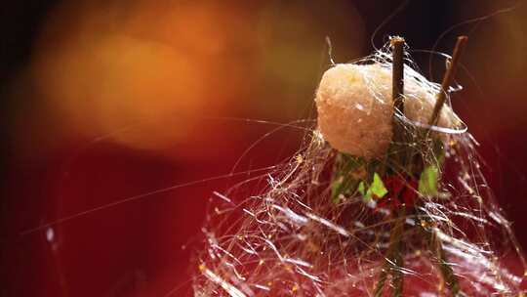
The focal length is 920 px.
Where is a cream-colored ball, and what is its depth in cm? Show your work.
Position in the image: (369, 107)
Edges: (317, 108), (449, 107)
Size in pixels = sqrt((449 - 317)**2 + (108 - 107)**2) = 132 px
Real size ~ 3.0 cm
Depth = focal length * real size / size in pixels = 920 * 3.0 / 132 = 20.9 cm
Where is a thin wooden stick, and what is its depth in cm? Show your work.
Position in the image: (448, 78)
Edges: (431, 125), (464, 36)
Size in pixels = sqrt((464 - 431)**2 + (125 - 36)**2) = 95 px
Real size ~ 2.1 cm
Depth = focal length * real size / size in pixels = 920 * 2.1 / 95 = 20.3 cm
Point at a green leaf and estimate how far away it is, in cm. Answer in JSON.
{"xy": [428, 181], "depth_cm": 21.2}
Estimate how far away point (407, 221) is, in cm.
21.6
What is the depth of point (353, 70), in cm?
21.3
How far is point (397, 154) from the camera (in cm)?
21.2
